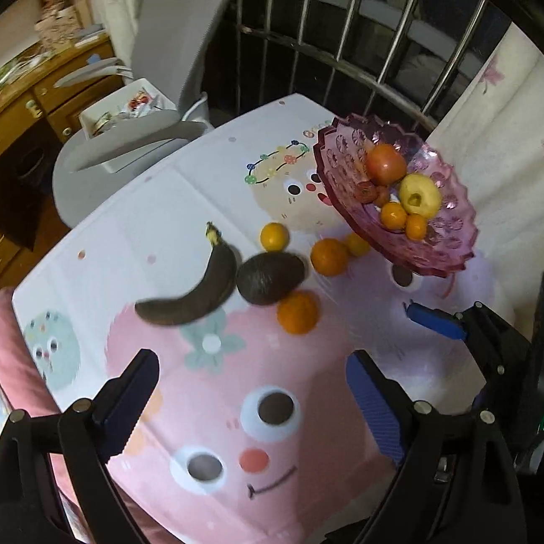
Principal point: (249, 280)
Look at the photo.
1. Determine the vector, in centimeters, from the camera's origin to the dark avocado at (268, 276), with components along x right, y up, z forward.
(1.8, 0.7, 25.9)
